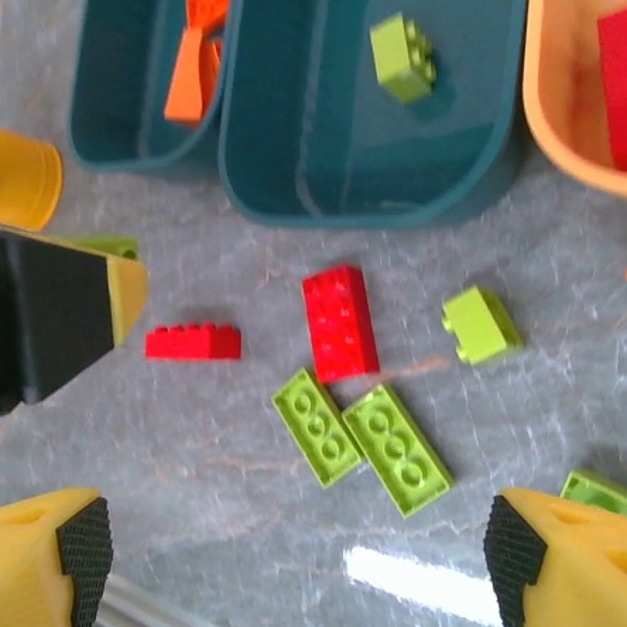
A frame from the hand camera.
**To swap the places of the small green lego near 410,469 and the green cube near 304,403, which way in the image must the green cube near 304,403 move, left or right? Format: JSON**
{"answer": "right"}

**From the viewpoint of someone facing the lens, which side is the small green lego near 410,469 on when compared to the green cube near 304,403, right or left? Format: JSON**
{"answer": "left"}

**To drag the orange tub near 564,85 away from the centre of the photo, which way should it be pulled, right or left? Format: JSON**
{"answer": "right"}

